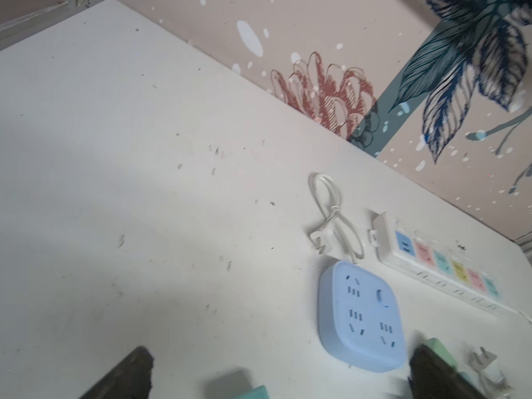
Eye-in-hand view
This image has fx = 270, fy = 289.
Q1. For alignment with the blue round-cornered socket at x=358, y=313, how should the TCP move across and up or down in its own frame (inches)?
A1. right by 3.4 inches, down by 5.3 inches

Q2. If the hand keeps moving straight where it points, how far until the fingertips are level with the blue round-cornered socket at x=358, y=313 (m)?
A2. 0.142 metres

